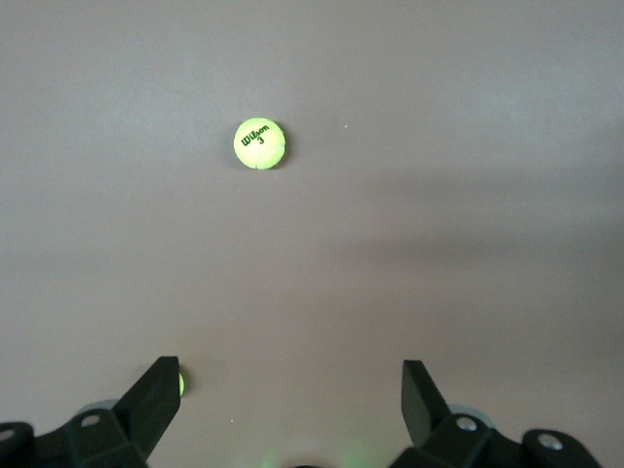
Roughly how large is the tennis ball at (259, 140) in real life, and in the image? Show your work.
Physical size ≈ 6.5 cm
Opposite edges: (259, 118), (259, 169)
Apparent size = 169 − 118 = 51 px
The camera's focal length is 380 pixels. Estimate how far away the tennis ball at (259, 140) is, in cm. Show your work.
Depth = focal length × physical size ÷ apparent size = 380 × 6.5 ÷ 51 = 48.4 cm
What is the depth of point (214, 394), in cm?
64.4
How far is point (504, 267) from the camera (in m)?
0.589
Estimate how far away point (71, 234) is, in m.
0.580
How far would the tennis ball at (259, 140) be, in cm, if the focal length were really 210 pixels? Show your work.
Depth = focal length × physical size ÷ apparent size = 210 × 6.5 ÷ 51 = 26.8 cm
